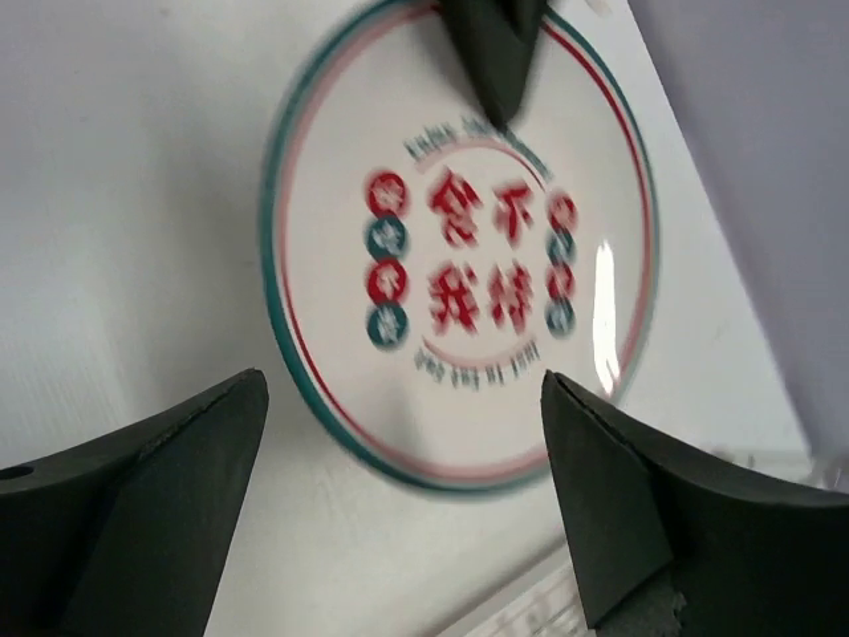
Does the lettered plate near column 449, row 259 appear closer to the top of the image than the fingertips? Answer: yes
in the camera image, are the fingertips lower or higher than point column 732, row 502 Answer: higher
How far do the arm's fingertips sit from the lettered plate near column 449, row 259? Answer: 0.078 meters
